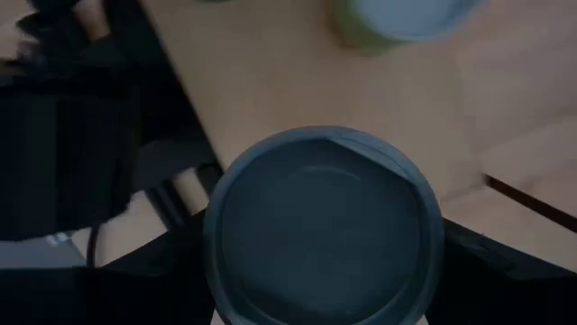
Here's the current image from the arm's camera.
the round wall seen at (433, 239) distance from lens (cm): 8
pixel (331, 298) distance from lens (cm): 9
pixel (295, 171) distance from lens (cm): 8
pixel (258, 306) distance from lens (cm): 9
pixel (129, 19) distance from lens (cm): 23
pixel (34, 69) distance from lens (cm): 13
